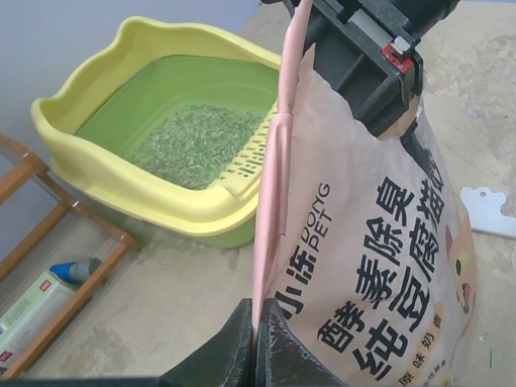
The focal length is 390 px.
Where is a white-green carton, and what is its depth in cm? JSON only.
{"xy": [0, 348], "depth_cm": 43.1}
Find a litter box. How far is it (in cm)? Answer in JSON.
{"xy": [162, 71], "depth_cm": 63.4}
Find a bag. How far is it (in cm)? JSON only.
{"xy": [367, 257], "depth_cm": 19.1}
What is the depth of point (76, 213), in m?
0.599
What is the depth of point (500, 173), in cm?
44.2
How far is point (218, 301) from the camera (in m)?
0.452
